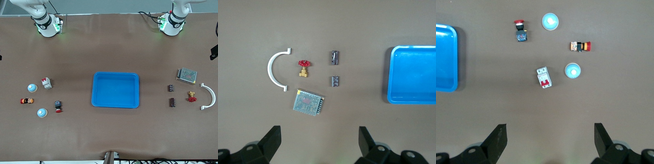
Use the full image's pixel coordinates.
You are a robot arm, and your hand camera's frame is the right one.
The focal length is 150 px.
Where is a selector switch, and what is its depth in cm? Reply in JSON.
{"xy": [581, 46], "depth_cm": 57.7}
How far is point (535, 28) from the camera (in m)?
0.589
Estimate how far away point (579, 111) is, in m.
0.657
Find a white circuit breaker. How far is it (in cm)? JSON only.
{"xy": [543, 77], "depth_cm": 56.0}
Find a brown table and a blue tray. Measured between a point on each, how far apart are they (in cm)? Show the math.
Brown table: at (628, 12), depth ≈ 57.9 cm
Blue tray: at (447, 61), depth ≈ 60.5 cm
Gap in the image plane ≈ 75.3 cm
Depth gap = 60.5 − 57.9 = 2.6 cm
Straight-line distance = √(gap in the image plane² + depth gap²) = √(75.3² + 2.6²) = 75.3 cm
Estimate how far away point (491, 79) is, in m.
0.625
